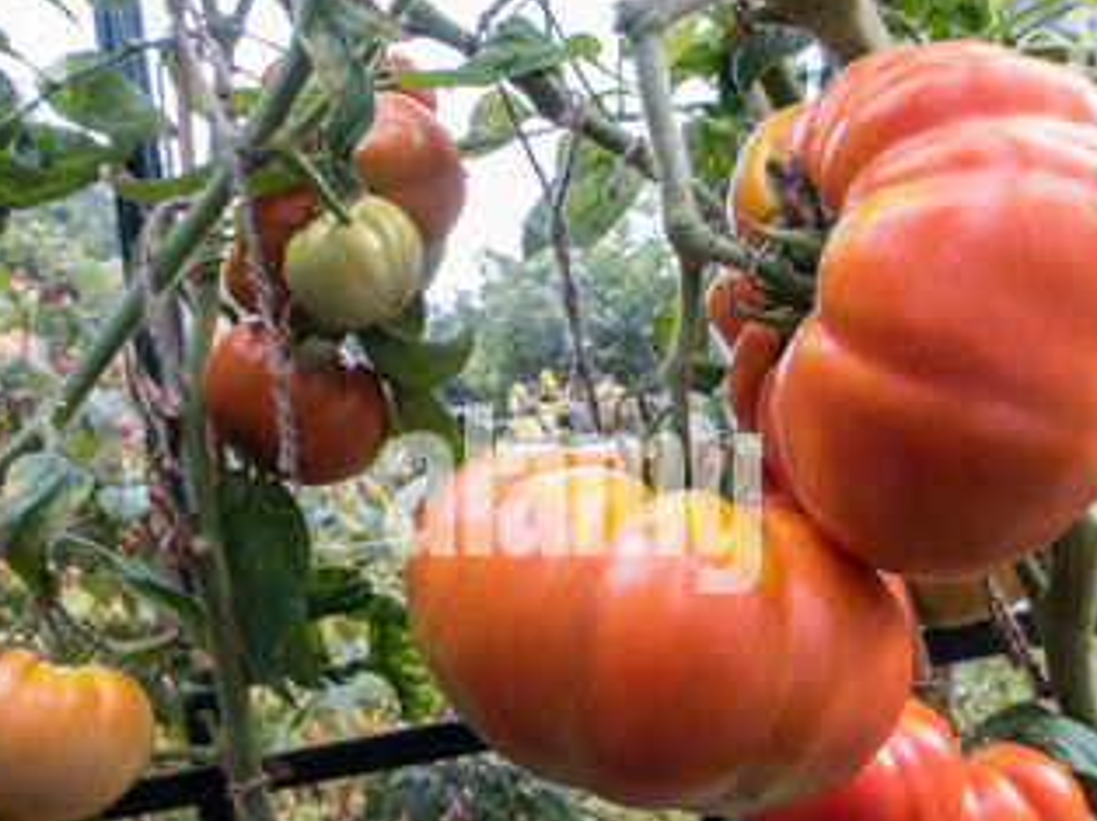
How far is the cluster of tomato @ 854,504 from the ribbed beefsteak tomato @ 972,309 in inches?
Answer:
1.7 inches
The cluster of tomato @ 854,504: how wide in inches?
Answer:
6.7 inches
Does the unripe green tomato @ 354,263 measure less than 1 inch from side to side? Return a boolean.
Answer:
false
